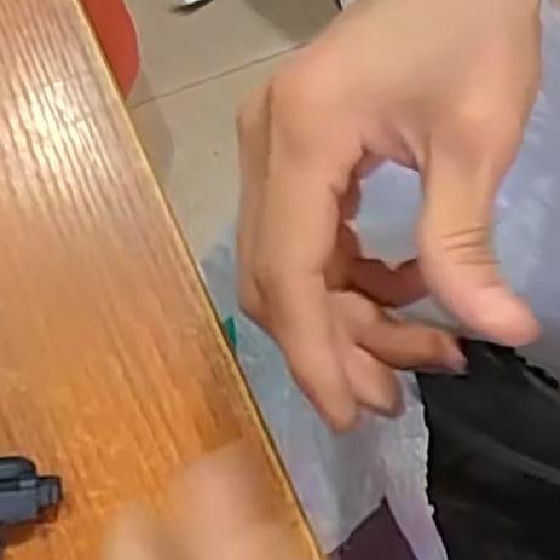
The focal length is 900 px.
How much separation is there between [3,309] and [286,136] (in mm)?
104

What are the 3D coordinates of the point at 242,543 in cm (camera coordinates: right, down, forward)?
(-0.7, 4.8, 16.9)

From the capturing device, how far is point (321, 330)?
21.0 cm

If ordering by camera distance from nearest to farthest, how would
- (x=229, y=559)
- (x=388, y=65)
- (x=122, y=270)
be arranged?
(x=229, y=559) → (x=388, y=65) → (x=122, y=270)

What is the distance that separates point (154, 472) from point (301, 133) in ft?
0.333

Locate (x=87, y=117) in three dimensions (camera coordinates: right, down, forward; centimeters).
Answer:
(-6.0, -5.0, 27.6)

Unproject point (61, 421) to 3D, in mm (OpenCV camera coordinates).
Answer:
(-60, 38, 247)

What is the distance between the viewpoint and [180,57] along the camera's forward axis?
0.950 meters

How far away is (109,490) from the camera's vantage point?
242mm

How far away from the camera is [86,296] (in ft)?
0.844

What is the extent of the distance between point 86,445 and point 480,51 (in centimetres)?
14.4

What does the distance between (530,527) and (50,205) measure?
33.6 cm

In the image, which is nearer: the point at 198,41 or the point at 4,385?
the point at 4,385

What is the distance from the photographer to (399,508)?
29.5 cm

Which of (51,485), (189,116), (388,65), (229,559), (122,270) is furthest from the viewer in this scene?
(189,116)

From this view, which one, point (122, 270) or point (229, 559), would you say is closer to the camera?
point (229, 559)

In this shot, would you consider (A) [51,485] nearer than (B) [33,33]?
Yes

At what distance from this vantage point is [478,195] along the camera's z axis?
21.2 centimetres

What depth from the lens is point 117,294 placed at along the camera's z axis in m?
0.258

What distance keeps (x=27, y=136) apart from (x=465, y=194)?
5.44 inches

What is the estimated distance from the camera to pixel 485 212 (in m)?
0.212

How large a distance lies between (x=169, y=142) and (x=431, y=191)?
2.434 ft

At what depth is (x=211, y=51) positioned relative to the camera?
95.9 cm
